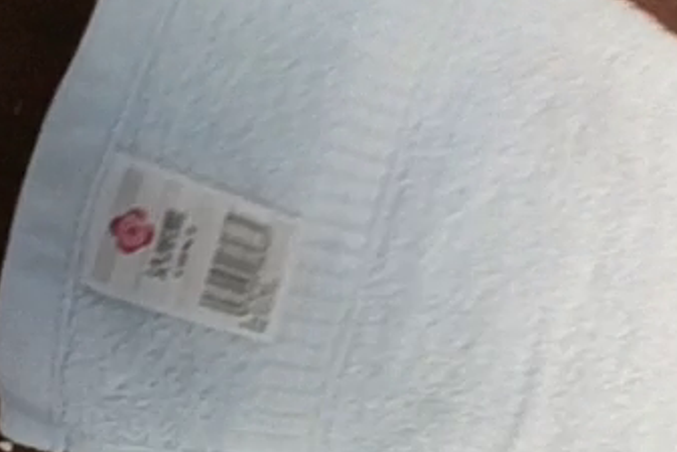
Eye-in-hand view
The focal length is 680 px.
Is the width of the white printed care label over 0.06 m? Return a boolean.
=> False
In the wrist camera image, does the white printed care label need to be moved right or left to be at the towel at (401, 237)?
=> right
